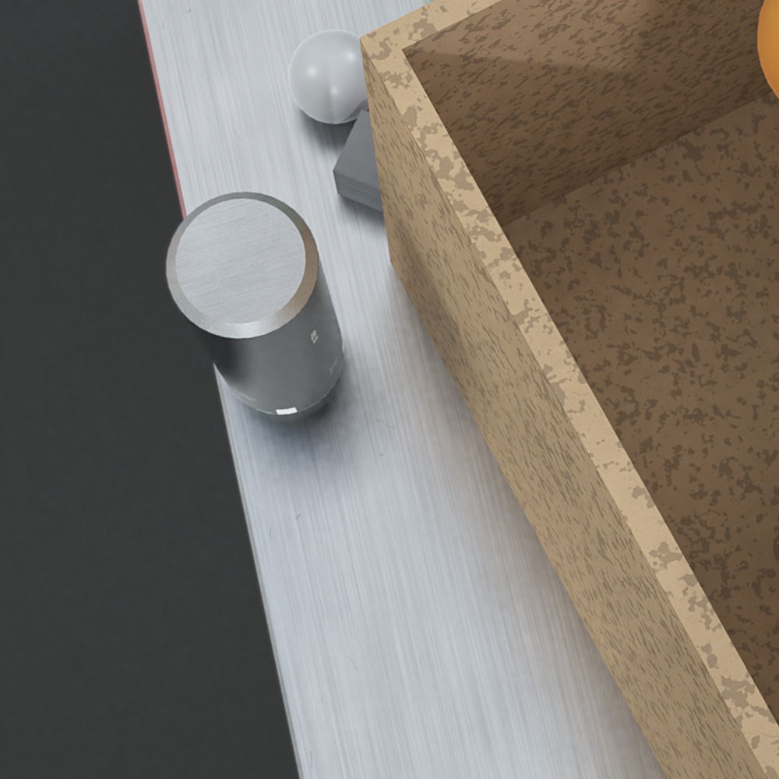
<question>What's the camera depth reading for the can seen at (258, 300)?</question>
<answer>It's roughly 53.8 centimetres from the lens.</answer>
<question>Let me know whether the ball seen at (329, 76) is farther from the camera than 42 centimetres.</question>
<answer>Yes</answer>
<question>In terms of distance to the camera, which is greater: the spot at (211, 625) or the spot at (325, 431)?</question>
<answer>The spot at (211, 625) is deeper.</answer>
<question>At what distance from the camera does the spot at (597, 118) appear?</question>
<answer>Estimated at 60.7 centimetres.</answer>
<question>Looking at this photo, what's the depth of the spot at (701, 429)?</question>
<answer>Roughly 65.5 centimetres.</answer>
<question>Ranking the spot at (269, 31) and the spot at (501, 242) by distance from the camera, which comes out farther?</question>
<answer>The spot at (269, 31) lies farther out.</answer>
